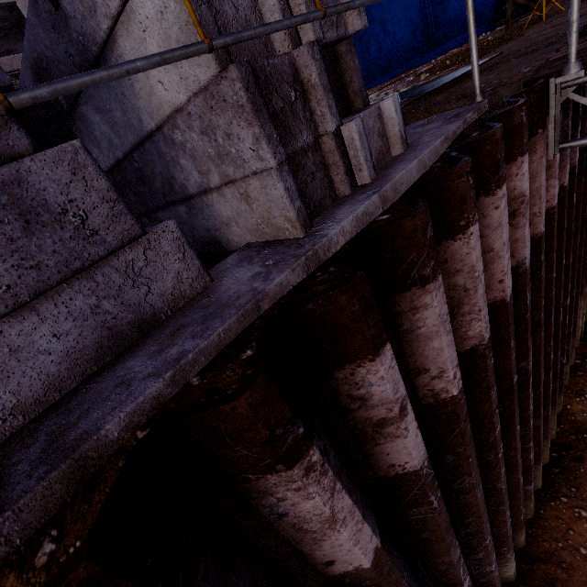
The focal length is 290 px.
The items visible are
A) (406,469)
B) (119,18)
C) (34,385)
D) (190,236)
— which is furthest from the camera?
(190,236)

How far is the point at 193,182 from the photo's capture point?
1.67 m

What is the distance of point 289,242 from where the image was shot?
1.43m

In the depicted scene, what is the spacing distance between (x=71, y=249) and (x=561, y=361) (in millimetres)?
6777

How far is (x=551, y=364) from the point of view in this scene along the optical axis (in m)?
4.11

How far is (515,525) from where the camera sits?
13.9 feet

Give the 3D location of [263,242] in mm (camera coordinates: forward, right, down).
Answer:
(1601, -163, -278)

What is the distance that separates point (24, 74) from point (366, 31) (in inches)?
861

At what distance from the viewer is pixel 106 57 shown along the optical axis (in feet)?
4.73

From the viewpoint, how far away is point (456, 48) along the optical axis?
44.3ft

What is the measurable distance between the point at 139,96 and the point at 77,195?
2.57 ft

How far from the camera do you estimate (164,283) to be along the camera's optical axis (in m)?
1.28

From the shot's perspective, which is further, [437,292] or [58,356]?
[437,292]

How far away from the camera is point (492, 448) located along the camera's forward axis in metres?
2.66

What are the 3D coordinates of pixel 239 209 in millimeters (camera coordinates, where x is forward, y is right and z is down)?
(1575, -288, -450)

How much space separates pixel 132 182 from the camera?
2.14m

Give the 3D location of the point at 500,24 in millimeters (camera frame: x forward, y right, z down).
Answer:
(12727, 8968, -11673)

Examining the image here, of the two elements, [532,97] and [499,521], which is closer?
[532,97]

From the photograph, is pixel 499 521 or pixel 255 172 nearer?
pixel 255 172

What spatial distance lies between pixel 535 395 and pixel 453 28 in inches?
756

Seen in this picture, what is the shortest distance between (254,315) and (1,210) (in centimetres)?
86

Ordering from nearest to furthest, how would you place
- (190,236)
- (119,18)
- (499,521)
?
(119,18) < (190,236) < (499,521)

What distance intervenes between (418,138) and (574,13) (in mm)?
1147
